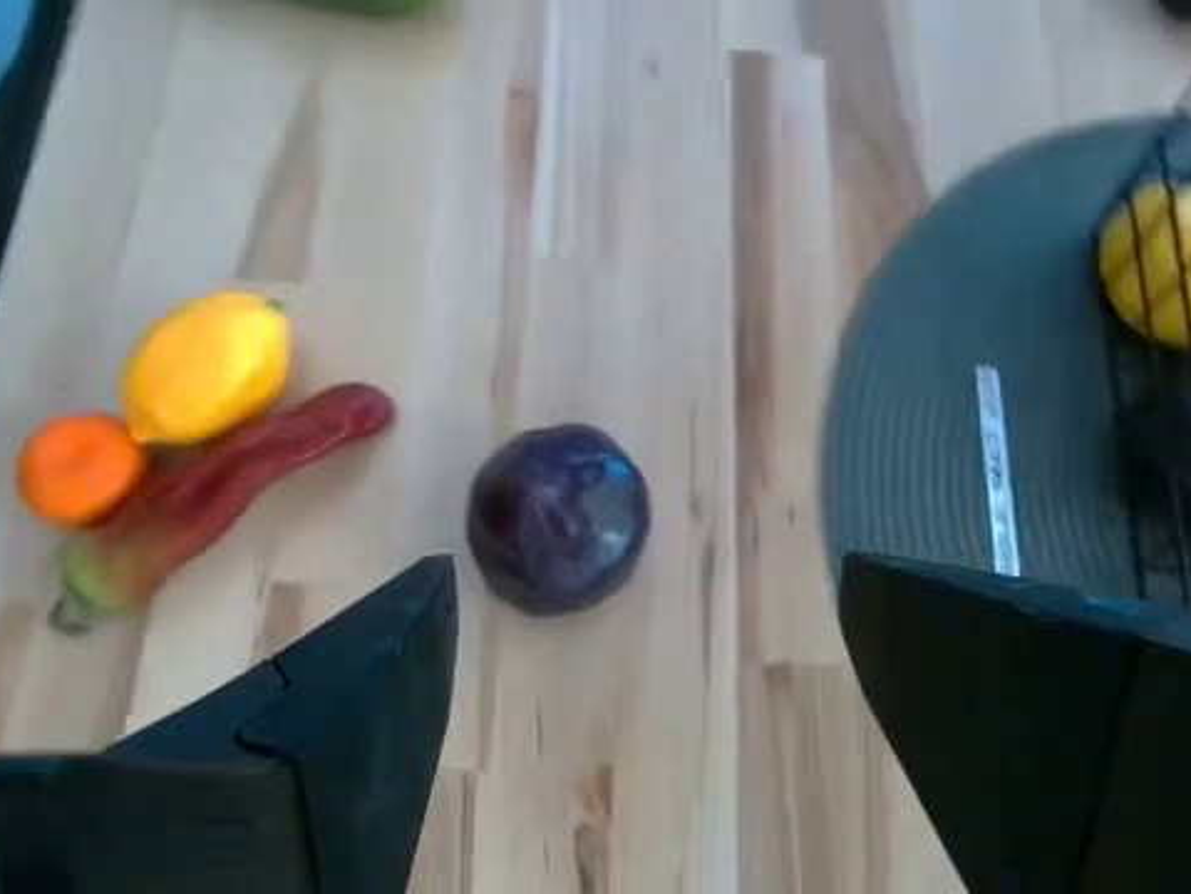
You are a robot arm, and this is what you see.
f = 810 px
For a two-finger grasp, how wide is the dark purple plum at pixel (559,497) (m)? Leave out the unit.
0.061

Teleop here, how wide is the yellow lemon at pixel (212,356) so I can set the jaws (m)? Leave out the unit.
0.045

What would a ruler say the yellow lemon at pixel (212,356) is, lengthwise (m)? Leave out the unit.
0.064

